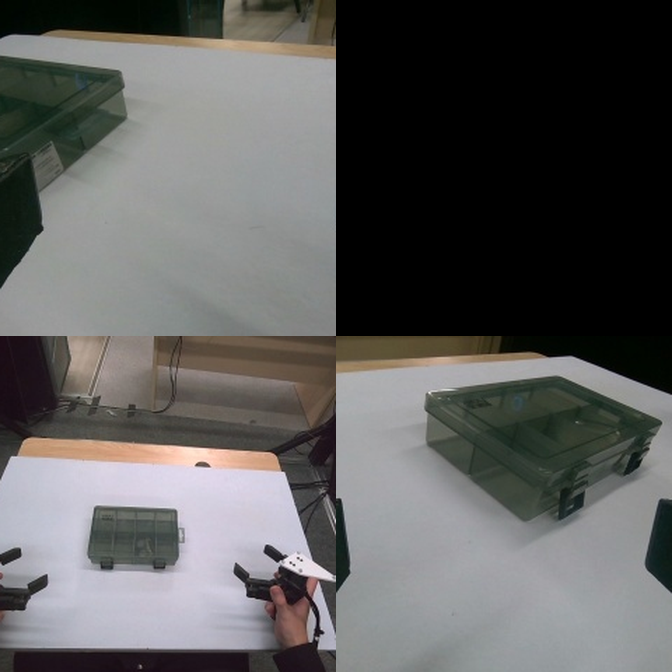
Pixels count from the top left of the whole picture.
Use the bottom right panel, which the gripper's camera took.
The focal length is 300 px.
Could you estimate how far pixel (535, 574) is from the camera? 188 millimeters.
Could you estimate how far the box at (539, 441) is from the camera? 229 millimeters.
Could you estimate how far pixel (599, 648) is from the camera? 161 millimeters.
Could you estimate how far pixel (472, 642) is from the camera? 145 millimeters.
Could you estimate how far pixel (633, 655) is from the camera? 163 millimeters.
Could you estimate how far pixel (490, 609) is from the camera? 161 millimeters.
